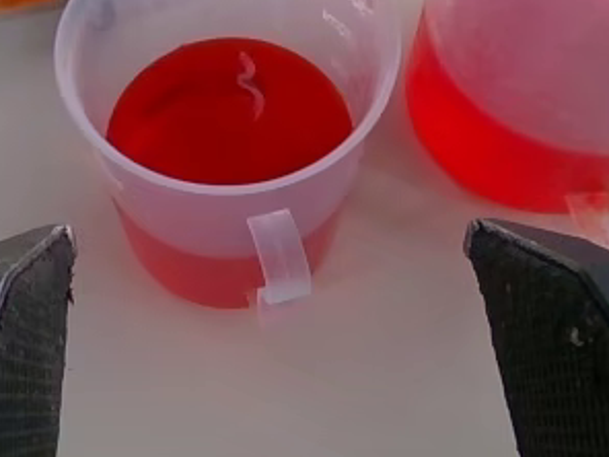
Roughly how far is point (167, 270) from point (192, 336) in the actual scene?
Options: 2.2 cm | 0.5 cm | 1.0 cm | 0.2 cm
2.2 cm
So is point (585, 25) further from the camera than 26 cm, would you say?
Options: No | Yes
No
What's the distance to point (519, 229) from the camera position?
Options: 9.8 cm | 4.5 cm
9.8 cm
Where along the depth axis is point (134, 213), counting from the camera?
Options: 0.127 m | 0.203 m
0.203 m
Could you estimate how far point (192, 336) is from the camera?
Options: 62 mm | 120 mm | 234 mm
234 mm
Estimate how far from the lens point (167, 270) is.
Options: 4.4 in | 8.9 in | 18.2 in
8.9 in
